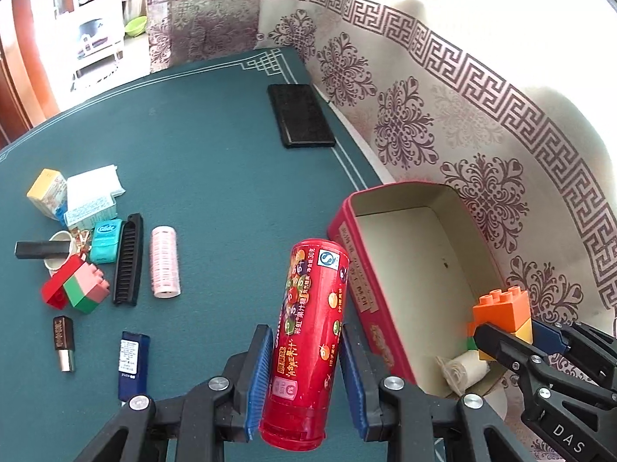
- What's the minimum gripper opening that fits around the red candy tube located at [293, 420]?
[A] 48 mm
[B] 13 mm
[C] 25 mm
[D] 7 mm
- [C]
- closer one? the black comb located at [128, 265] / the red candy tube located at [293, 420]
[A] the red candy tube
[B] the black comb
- [A]
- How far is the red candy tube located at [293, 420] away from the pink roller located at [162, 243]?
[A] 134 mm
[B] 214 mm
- [B]
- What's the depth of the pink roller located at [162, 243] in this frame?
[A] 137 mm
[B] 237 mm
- [B]
